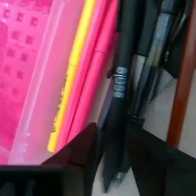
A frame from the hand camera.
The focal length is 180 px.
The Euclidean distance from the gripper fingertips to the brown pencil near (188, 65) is 2 in.
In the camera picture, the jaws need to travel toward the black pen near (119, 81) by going up.
